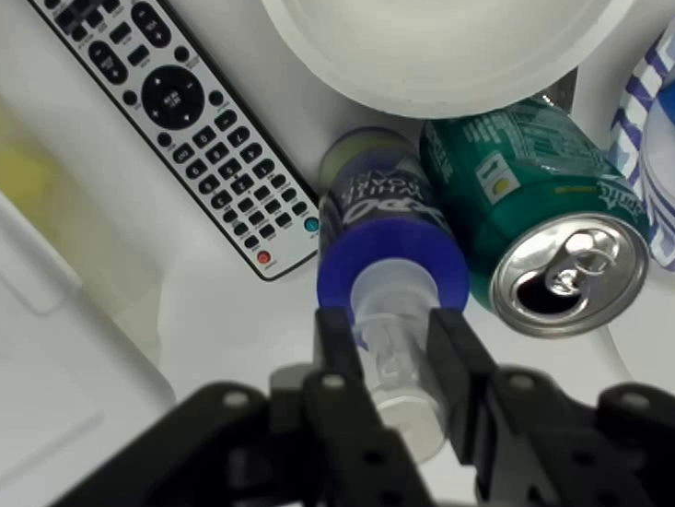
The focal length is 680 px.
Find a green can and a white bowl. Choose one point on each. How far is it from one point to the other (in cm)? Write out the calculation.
Green can: pixel (542, 208), depth ≈ 22.6 cm
White bowl: pixel (440, 33), depth ≈ 29.6 cm
Difference across the image ≈ 8.5 cm
Depth difference = 29.6 − 22.6 = 7.0 cm
Distance = √(difference across the image² + depth difference²) = √(8.5² + 7.0²) = 11.0 cm
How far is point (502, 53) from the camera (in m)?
0.278
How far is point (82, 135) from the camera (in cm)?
34.7
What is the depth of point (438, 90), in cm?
27.8
